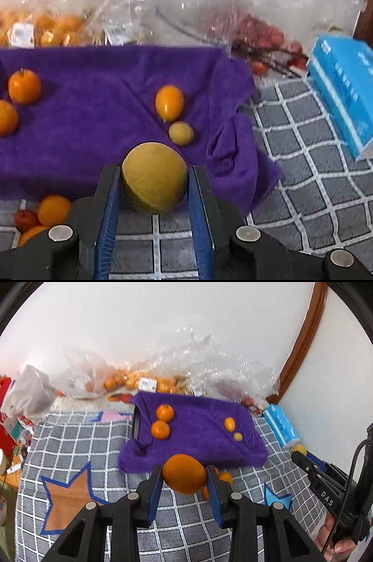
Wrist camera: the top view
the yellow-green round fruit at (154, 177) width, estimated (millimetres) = 23
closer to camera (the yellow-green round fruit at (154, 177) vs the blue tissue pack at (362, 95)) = yellow-green round fruit
